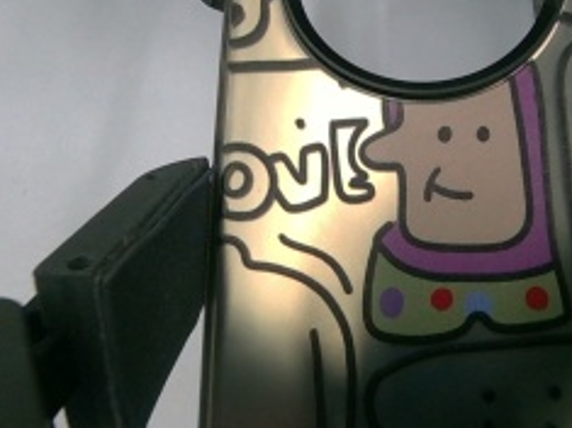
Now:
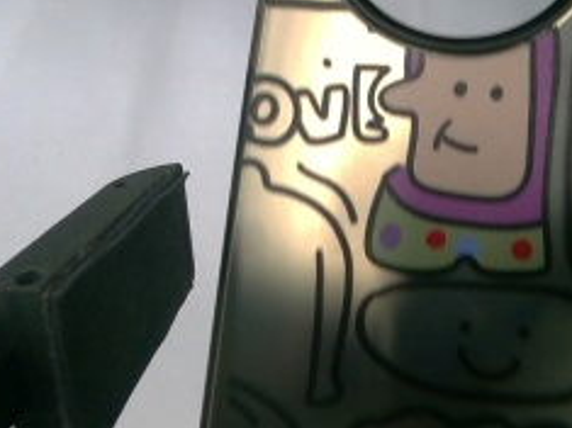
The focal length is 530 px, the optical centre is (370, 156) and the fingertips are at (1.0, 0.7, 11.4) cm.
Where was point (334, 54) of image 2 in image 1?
[307, 114]
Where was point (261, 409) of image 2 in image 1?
out of view
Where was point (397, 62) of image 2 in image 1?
[375, 113]
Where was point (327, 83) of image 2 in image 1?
[302, 145]
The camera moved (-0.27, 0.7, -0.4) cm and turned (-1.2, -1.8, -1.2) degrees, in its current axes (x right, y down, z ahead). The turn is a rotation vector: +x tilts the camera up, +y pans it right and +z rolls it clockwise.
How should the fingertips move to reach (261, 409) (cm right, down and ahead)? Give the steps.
Same point in image 1: out of view, so can't triangulate
Depth: about 8.8 cm
Right of the camera = (x - centre x) * depth / focal length = (261 - 370) * 8.8 / 530 = -1.8 cm
Down from the camera = (y - centre y) * depth / focal length = (409 - 156) * 8.8 / 530 = 4.2 cm
From the fingertips = (right, down, depth) - fingertips = (-1.8, 4.2, 8.8) - (1.0, 0.7, 11.4) = (-2.8, 3.5, -2.6) cm
If I closed now, would that point be between the fingertips? no
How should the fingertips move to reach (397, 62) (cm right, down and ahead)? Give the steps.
Same point in image 1: (375, 113)
Lens distortion: small
Corrected for the turn = (375, 113) rotated by (1.2, 1.8, 1.2) degrees = (393, 102)
Shift in y = 102 - 62 = 40 px
Pixels from centre = 102 - 156 = -54 px
Depth = (focal length * move down - pixels from centre * move ahead) / shift = (530 * 0.7 - (-54) * (-0.4)) / 40 = (371 - 21.6) / 40 = 349.4 / 40 = 8.7 cm
Right of the camera = (x - centre x) * depth / focal length = (397 - 370) * 8.7 / 530 = 0.4 cm
Down from the camera = (y - centre y) * depth / focal length = (62 - 156) * 8.7 / 530 = -1.5 cm
From the fingertips = (right, down, depth) - fingertips = (0.4, -1.5, 8.7) - (1.0, 0.7, 11.4) = (-0.6, -2.2, -2.7) cm
If I closed now, would that point be between the fingertips? no
